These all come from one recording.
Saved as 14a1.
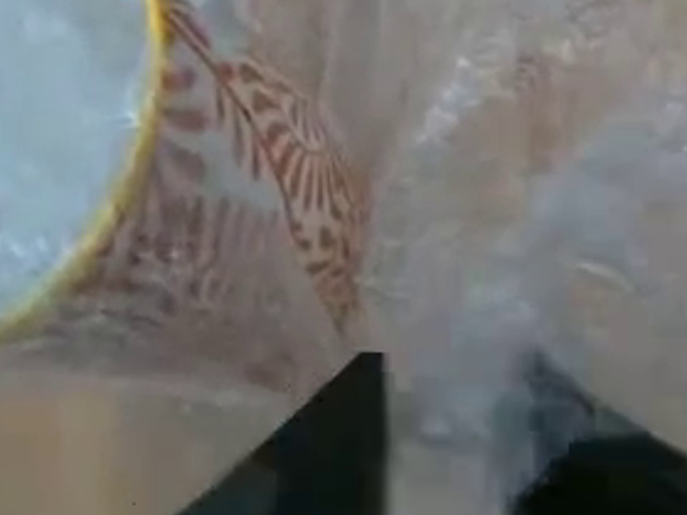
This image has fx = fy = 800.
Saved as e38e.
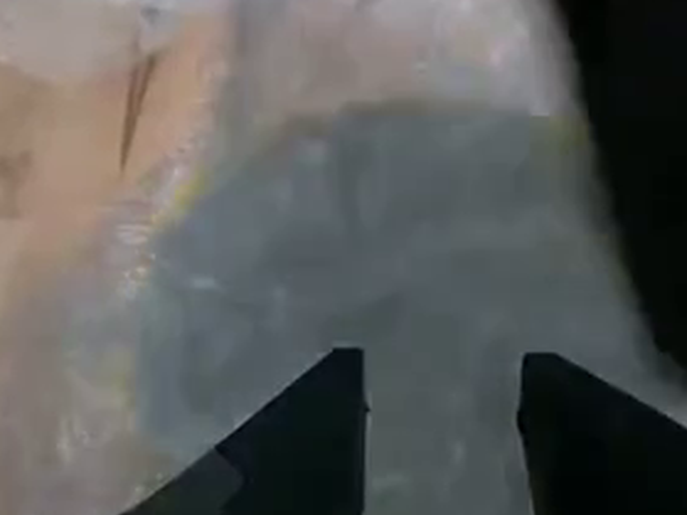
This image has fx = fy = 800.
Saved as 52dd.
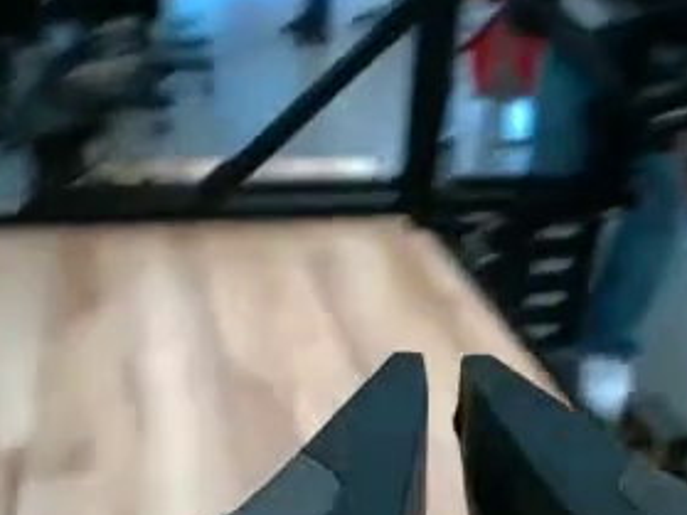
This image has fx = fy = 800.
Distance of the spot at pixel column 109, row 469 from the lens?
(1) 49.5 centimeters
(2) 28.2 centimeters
(1) 49.5 centimeters
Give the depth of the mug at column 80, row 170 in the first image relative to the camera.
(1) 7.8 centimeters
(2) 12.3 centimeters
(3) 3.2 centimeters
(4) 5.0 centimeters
(2) 12.3 centimeters
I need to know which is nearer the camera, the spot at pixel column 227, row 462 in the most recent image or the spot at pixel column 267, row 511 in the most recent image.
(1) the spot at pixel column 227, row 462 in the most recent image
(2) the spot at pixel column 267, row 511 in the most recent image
(2) the spot at pixel column 267, row 511 in the most recent image
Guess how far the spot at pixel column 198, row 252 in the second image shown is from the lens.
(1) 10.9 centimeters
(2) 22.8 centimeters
(2) 22.8 centimeters
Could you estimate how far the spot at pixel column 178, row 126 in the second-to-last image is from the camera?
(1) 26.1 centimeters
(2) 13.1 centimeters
(1) 26.1 centimeters
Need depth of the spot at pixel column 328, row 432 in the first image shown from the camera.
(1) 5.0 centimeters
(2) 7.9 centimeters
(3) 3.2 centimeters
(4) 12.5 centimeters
(2) 7.9 centimeters
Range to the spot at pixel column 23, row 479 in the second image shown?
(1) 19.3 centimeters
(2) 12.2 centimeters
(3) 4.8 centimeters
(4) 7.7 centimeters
(1) 19.3 centimeters
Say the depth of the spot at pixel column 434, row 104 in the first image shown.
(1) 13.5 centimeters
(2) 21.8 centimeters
(2) 21.8 centimeters
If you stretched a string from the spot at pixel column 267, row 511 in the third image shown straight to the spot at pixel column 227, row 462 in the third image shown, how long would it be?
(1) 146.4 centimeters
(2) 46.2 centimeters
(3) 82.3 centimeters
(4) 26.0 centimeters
(2) 46.2 centimeters
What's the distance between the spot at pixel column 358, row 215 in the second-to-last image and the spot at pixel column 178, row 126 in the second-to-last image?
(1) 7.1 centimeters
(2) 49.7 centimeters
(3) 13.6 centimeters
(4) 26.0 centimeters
(1) 7.1 centimeters
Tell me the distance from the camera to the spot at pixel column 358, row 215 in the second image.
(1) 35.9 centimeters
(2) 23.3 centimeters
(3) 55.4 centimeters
(2) 23.3 centimeters
